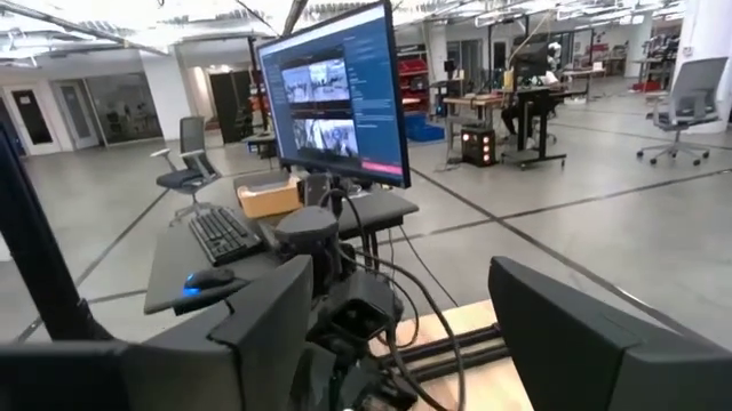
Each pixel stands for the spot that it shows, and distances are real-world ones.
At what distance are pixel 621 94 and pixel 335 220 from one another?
732.0cm

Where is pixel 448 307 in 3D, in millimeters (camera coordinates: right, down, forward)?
(507, 621, 2299)

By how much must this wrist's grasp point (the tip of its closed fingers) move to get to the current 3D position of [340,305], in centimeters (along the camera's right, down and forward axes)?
(-3.4, 6.7, 21.6)

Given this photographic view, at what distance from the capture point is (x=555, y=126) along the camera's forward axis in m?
6.582

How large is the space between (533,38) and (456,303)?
14.154 ft

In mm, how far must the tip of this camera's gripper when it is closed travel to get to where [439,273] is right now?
2657

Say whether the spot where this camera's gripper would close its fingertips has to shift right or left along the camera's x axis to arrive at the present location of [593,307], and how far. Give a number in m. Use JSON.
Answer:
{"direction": "right", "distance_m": 0.034}

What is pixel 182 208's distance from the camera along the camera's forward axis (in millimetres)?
4441

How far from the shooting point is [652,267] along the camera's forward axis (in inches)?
95.95

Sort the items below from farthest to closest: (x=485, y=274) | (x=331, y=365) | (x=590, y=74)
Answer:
(x=590, y=74), (x=485, y=274), (x=331, y=365)

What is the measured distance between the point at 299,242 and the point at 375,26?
61.5 centimetres

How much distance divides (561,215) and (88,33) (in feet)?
18.978

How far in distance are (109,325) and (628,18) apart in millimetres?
7251

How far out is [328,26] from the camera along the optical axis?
0.942 m

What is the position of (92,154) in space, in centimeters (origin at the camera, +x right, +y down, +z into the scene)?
(-419.0, -80.5, 563.2)

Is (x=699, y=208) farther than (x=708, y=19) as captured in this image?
No

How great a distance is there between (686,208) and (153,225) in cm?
513.3

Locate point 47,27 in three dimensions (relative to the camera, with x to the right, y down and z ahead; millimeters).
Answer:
(-4006, -2255, 4642)

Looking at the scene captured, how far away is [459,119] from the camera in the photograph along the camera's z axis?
19.471 ft

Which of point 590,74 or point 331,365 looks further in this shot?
point 590,74

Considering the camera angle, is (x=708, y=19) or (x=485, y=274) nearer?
(x=485, y=274)

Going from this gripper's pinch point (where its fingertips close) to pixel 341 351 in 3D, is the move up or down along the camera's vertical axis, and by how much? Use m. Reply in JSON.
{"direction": "down", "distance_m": 0.105}

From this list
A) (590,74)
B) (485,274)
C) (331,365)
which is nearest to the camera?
(331,365)

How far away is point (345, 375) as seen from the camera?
1.011 feet

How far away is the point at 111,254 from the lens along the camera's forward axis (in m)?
3.380

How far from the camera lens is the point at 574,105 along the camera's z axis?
700.7 cm

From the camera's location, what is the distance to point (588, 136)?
5768mm
